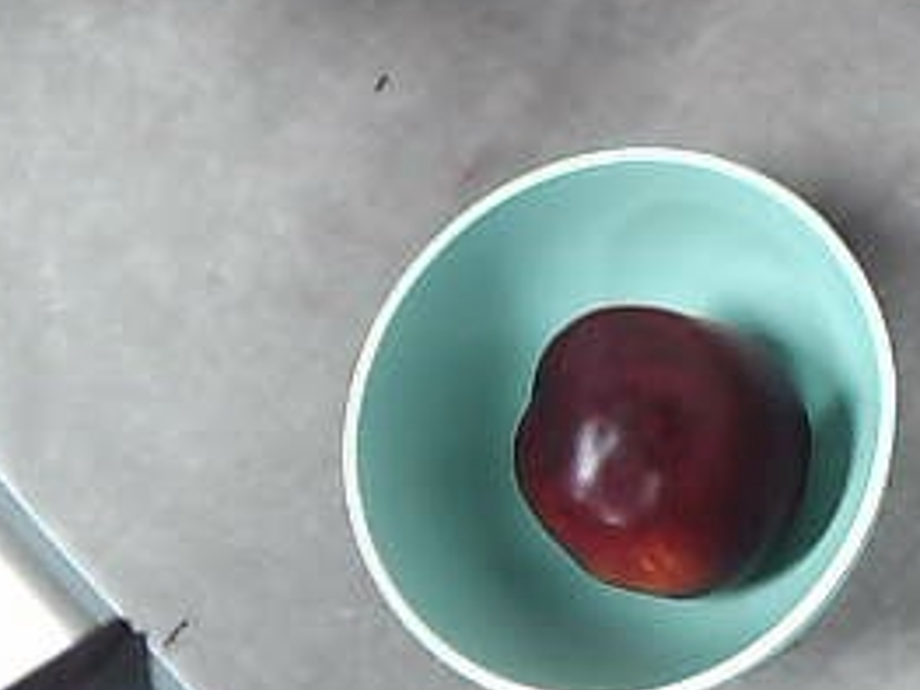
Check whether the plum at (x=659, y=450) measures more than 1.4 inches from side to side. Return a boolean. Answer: True
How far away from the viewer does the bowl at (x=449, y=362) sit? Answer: 14.1 inches.
